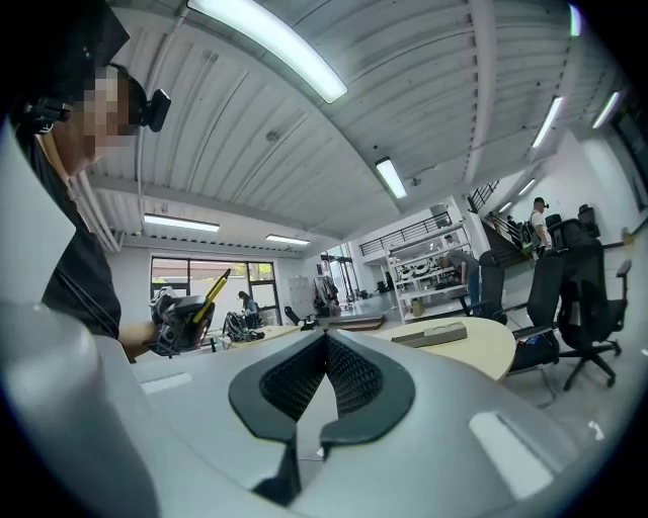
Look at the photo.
If I'm looking through this camera, how far away is the box at 443,333? 0.69 m
